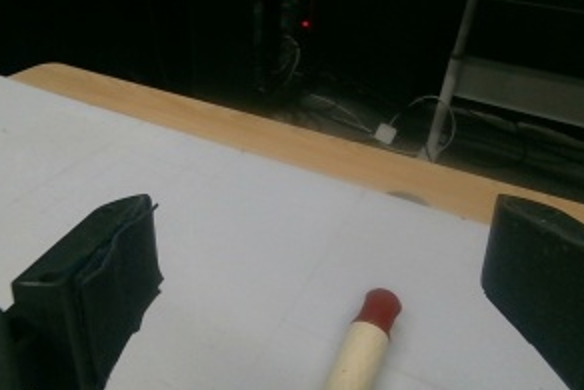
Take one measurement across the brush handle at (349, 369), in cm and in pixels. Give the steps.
Physical span ~ 2.2 cm
Endpoints: (335, 363), (375, 380)
Span in pixels = sqrt((375 - 335)**2 + (380 - 363)**2) = 43 px
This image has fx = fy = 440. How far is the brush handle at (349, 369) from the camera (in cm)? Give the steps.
Depth = focal length * physical span / span in pixels = 440 * 2.2 / 43 = 22.5 cm
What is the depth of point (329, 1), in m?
1.733
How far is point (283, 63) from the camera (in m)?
1.800
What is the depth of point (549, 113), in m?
1.394
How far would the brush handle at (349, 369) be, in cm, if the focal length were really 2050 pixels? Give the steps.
Depth = focal length * physical span / span in pixels = 2050 * 2.2 / 43 = 104.9 cm
